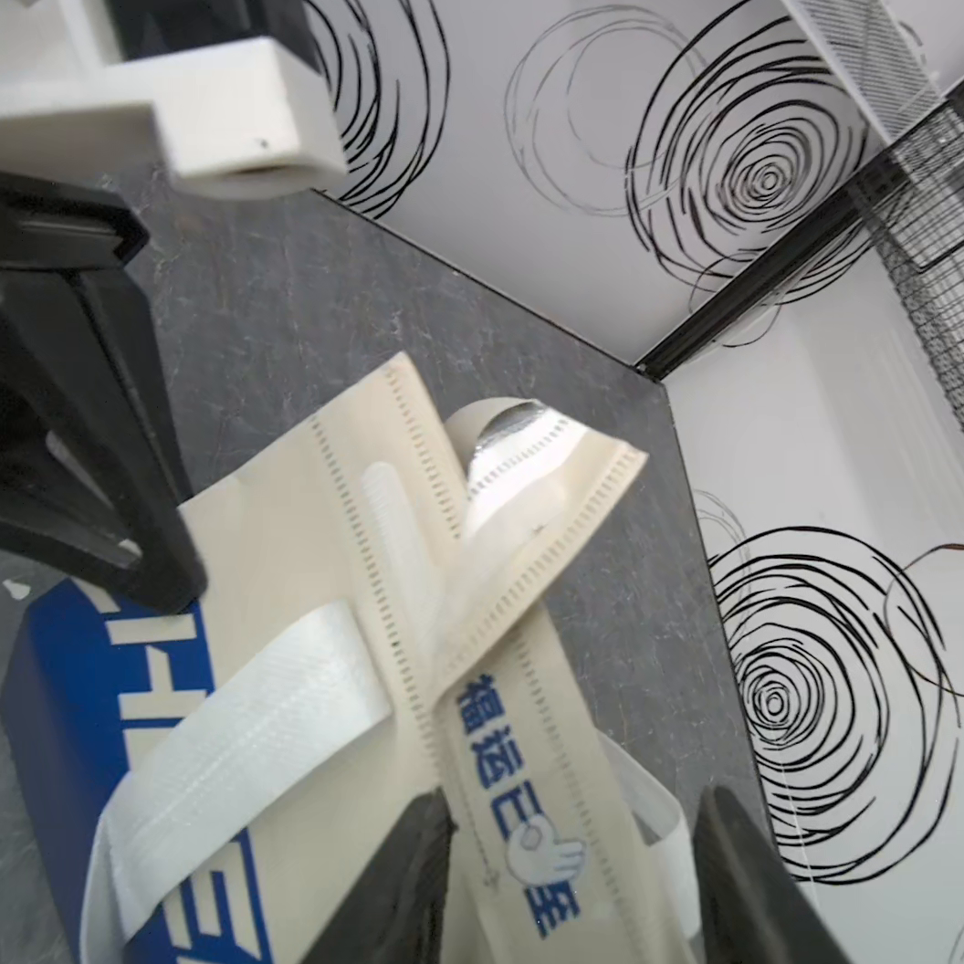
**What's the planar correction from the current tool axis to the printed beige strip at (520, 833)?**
1.2 centimetres left / 3.0 centimetres down

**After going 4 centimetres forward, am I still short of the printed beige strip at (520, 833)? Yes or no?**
No

